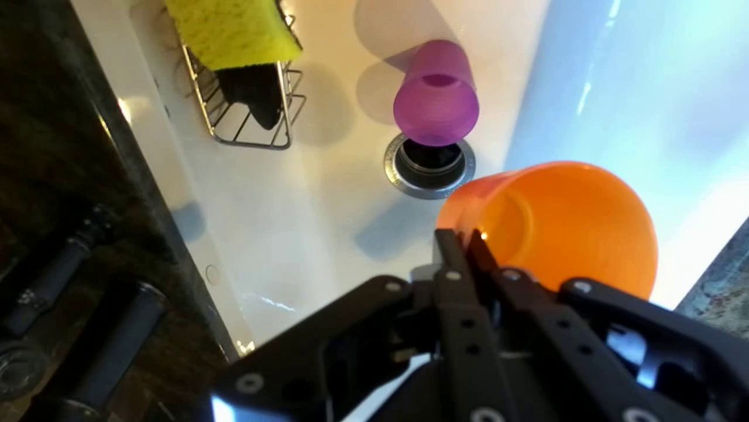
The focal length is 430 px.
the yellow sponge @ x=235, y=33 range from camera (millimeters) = 279
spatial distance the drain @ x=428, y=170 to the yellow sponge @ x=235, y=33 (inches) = 13
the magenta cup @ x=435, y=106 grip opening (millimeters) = 75
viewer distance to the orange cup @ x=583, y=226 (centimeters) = 19
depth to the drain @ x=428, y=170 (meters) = 0.56
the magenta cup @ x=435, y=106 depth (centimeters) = 42
